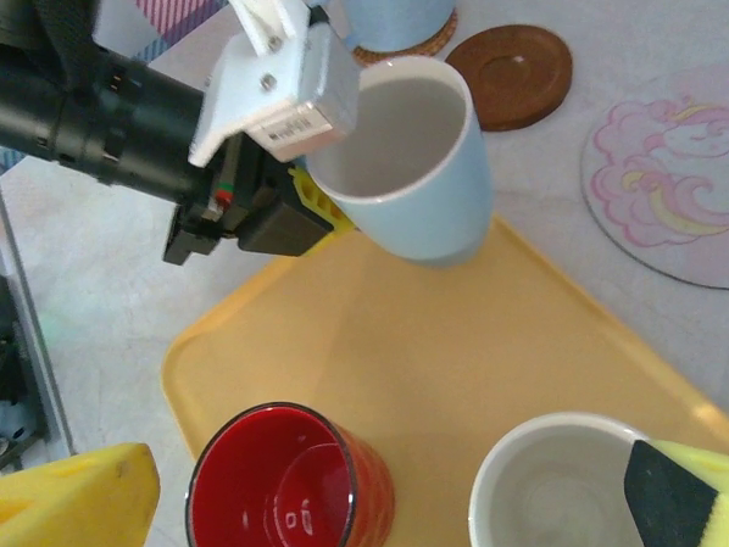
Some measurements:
Prompt: Measuring the gap starting at the gripper and ending at the white mug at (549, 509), which direction would the ruler point, from the camera's view, left or right?
A: left B: right
Response: B

Prompt: Sweeping your gaze down the frame from its upper edge, which would you notice first, the white mug or the pale blue-grey cup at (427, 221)?
A: the pale blue-grey cup B: the white mug
Response: A

Prompt: Coming at the white mug from the side opposite the gripper: is that from the left or right in the image?
A: right B: left
Response: A

Prompt: Suppose the gripper picks items starting from the bottom of the frame and working up. Which of the pale blue-grey cup or the white mug does it pick second?
A: the white mug B: the pale blue-grey cup
Response: B

